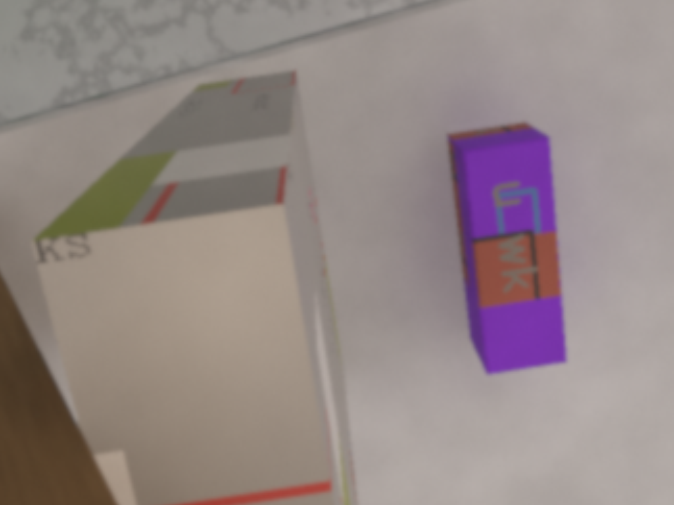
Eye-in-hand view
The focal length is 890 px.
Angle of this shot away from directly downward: 17°
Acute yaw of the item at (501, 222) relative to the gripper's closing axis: 82°
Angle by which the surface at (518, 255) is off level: 0°
